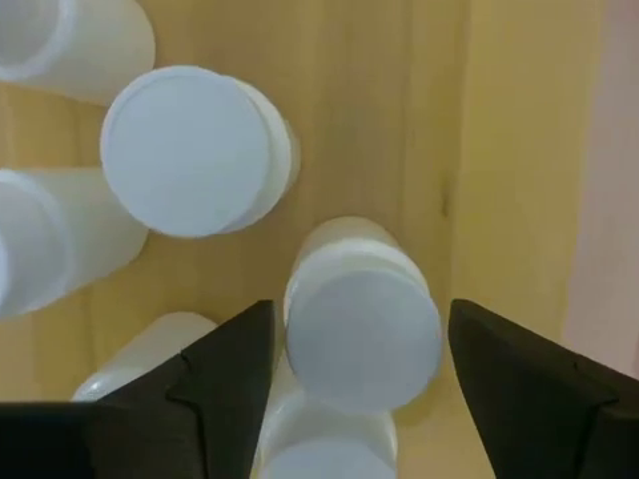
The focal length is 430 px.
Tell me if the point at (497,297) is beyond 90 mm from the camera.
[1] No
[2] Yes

[2]

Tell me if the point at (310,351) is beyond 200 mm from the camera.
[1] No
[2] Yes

[1]

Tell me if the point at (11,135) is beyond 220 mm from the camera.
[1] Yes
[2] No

[2]

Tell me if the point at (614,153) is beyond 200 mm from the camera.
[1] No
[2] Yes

[1]

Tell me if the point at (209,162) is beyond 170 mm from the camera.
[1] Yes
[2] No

[2]

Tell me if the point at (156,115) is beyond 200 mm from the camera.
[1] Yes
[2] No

[2]

